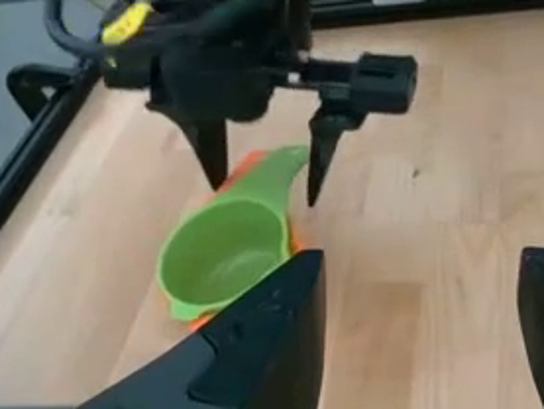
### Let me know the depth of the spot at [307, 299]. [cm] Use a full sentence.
The camera sees the spot at [307, 299] at a depth of 8.6 cm.

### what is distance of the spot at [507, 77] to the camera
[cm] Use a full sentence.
From the lens, the spot at [507, 77] is about 48.7 cm away.

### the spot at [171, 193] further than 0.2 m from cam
Yes.

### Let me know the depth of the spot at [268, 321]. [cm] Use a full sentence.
In camera coordinates, the spot at [268, 321] has a depth of 7.9 cm.

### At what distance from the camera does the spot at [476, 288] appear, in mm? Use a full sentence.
In this image, the depth of the spot at [476, 288] is roughly 376 mm.

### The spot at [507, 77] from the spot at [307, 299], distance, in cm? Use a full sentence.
A string stretched from the spot at [507, 77] to the spot at [307, 299] would measure 45.6 cm.

